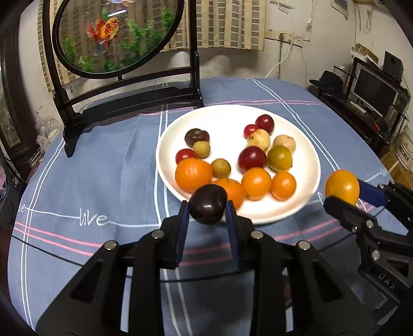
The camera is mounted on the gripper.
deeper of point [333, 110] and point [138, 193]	point [333, 110]
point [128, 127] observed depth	322 millimetres
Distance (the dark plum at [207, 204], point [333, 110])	1187 millimetres
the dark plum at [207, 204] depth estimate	109 millimetres
